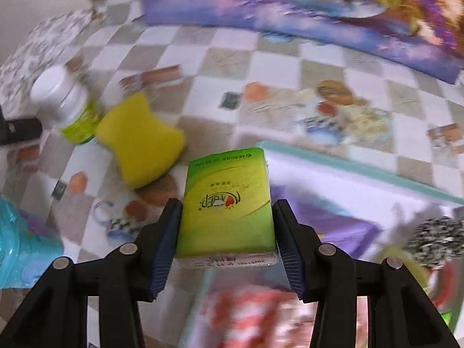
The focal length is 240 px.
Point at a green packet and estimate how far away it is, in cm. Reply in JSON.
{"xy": [225, 225], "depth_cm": 10.0}
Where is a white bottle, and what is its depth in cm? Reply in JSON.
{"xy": [57, 92], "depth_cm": 18.5}
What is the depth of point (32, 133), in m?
0.134
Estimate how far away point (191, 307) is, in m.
0.178
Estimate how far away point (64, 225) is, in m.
0.219
